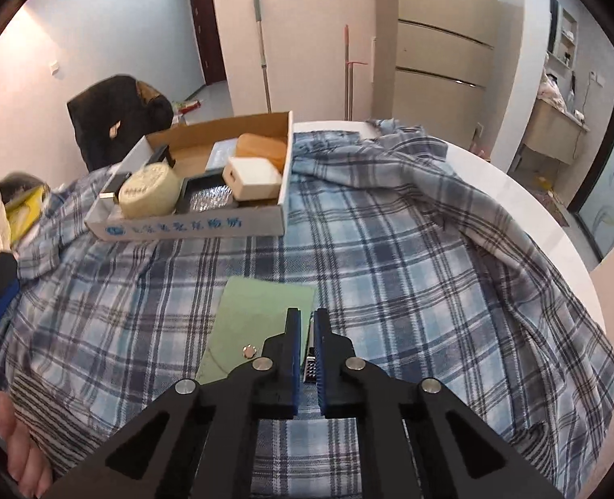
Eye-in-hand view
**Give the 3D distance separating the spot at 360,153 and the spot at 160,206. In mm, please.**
218mm.

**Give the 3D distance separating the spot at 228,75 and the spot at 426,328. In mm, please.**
1705mm.

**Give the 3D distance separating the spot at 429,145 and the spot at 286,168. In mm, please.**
188mm.

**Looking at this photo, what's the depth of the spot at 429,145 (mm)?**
266mm.

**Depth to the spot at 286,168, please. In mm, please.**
218mm.

